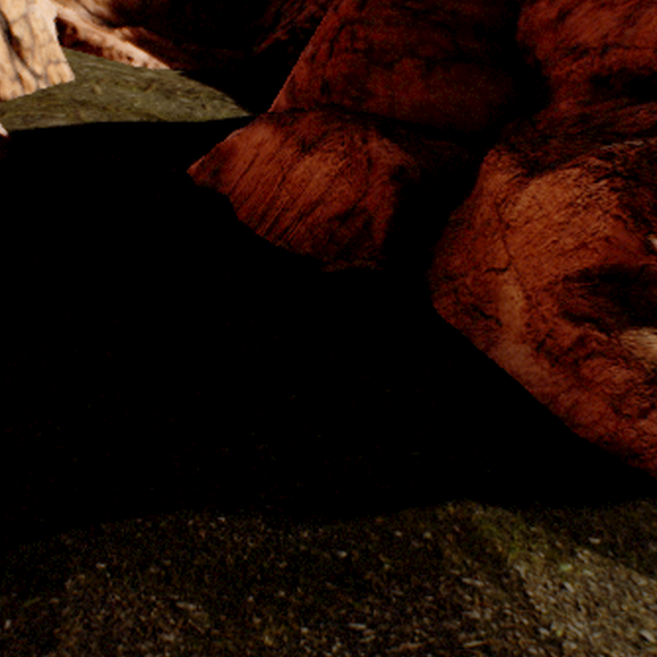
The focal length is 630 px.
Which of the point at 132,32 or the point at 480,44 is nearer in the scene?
the point at 480,44

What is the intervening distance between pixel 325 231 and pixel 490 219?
12.2ft

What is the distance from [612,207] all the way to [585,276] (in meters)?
0.72

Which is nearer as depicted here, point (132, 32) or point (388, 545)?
point (388, 545)

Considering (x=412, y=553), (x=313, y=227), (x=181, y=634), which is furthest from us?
(x=313, y=227)

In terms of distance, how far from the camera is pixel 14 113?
1825 cm

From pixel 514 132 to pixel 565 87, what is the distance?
38.2 inches

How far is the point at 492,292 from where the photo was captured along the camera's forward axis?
7763 millimetres

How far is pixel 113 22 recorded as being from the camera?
28479mm

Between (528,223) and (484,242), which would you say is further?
(484,242)

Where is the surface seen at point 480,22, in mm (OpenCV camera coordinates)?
(2805, -5705, 11343)

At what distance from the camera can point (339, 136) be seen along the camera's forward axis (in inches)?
426

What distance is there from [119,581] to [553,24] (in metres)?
9.69

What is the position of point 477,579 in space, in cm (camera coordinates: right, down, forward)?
(96, 162, 447)

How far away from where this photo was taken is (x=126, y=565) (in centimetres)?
482

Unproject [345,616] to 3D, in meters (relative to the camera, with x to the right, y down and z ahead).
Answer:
(0.08, 1.79, 4.23)

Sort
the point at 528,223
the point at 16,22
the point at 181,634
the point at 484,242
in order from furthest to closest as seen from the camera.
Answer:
1. the point at 16,22
2. the point at 484,242
3. the point at 528,223
4. the point at 181,634

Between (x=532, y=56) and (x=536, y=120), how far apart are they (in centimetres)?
158

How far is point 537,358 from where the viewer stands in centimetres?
676

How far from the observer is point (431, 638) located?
13.2ft

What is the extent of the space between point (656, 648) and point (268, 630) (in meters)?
2.30

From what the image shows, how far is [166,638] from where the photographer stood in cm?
409

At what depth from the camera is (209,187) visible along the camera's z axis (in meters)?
13.6
